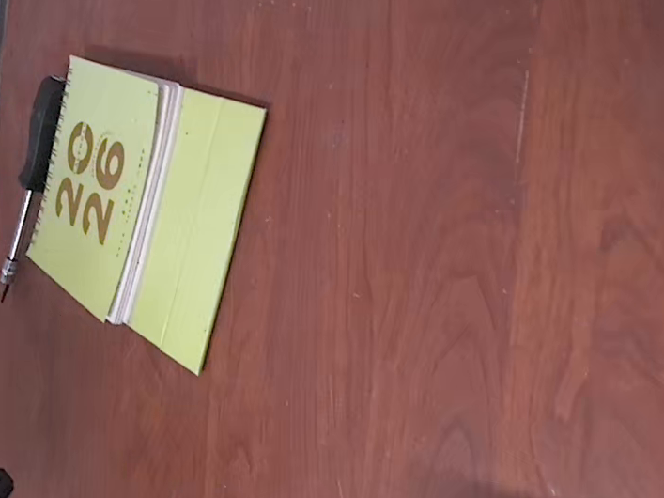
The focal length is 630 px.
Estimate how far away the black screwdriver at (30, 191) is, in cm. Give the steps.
Actual span ≈ 15.9 cm
Edges: (14, 278), (52, 77)
Apparent span = sqrt((52 - 14)^2 + (278 - 77)^2) = 205 px
Distance from the camera = focal length * actual span / apparent span = 630 * 15.9 / 205 = 48.9 cm
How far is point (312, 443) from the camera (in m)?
0.320
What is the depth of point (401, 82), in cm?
30.3
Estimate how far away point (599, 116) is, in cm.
24.6
